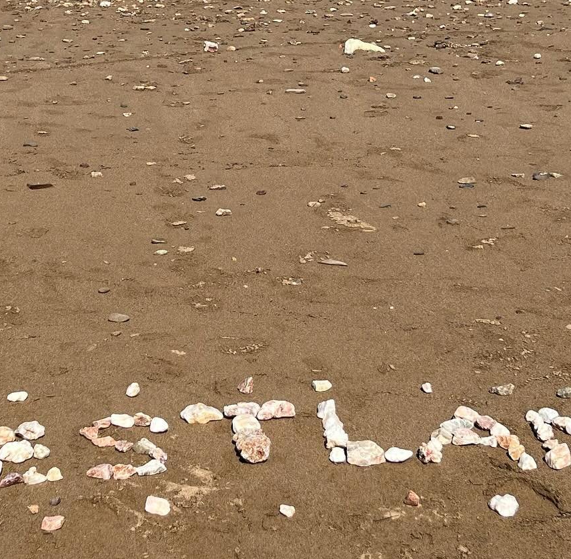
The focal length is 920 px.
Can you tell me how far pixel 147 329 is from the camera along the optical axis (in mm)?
4659

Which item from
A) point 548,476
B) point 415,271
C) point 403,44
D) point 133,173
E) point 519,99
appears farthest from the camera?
point 403,44

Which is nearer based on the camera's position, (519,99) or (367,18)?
(519,99)

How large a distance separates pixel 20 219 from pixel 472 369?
120 inches

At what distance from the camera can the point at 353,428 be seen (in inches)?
158

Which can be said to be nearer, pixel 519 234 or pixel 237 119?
pixel 519 234

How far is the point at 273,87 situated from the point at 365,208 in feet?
8.38

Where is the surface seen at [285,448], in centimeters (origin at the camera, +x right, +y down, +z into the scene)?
(0, 71, 391)

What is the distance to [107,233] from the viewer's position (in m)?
5.65

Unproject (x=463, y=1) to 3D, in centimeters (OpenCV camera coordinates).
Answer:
(211, -331, 1083)

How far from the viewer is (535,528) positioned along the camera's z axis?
3547 mm

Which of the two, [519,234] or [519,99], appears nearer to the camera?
[519,234]

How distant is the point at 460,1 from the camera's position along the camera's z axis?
35.6ft

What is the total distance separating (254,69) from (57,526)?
5.99m

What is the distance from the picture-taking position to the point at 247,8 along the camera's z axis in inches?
417

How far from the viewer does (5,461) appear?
3.75m

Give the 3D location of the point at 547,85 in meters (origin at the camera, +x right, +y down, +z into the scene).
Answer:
(2.36, -1.76, 8.29)

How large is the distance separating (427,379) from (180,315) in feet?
4.37

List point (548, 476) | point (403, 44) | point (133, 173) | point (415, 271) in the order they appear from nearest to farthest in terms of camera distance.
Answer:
point (548, 476), point (415, 271), point (133, 173), point (403, 44)

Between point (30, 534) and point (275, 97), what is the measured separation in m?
5.28

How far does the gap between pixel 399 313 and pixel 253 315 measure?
2.55 ft

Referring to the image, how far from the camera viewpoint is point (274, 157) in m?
6.82

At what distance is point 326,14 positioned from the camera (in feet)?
34.2
